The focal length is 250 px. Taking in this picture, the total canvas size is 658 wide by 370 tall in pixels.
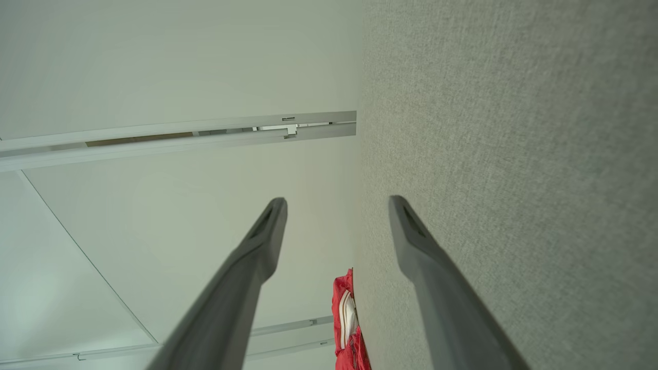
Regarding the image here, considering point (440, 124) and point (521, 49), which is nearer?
point (521, 49)

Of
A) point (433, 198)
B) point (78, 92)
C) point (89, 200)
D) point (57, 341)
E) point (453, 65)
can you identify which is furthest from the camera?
point (57, 341)

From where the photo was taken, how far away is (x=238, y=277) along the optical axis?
7.2cm

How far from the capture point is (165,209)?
0.764m

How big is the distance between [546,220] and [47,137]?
3.146ft

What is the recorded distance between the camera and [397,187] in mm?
255

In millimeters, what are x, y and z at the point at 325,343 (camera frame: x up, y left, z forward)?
(-760, 21, 1207)

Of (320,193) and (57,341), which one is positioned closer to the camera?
(320,193)

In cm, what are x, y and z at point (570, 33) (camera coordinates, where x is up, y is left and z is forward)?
(5.7, -9.0, 9.1)

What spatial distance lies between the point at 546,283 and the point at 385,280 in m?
0.220

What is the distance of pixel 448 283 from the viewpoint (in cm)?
6.9

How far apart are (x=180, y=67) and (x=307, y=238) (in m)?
0.660

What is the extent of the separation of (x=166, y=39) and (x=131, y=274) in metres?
0.779

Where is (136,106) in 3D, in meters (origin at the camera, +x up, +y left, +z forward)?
(0.200, 0.490, 0.630)

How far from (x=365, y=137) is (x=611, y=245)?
0.283 metres

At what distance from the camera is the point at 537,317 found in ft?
0.403

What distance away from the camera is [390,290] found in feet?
1.011

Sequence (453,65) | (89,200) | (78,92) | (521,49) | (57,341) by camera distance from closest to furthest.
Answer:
(521,49) → (453,65) → (78,92) → (89,200) → (57,341)

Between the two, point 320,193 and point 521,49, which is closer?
point 521,49

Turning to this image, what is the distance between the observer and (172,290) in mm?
942

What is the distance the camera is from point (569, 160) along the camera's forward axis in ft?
0.324

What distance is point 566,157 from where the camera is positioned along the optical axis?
0.100 metres

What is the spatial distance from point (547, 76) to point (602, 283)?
0.085m
